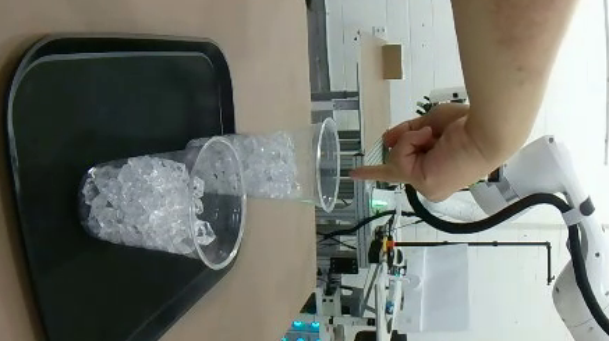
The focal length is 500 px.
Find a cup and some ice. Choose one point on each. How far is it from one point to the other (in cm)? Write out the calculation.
Cup: pixel (177, 202), depth: about 32.0 cm
Ice: pixel (138, 198), depth: about 32.0 cm
Offset in the image plane: about 2.8 cm
Depth offset = 32.0 - 32.0 = 0.0 cm
Total distance = sqrt(offset in the image plane^2 + depth offset^2) = sqrt(2.8^2 + 0.0^2) = 2.8 cm
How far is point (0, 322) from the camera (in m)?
0.276
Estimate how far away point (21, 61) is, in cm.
25.8
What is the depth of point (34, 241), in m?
0.302
